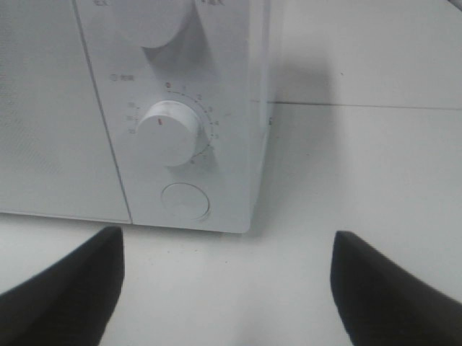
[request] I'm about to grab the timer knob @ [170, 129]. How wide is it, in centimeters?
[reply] About 3.6 centimeters across.
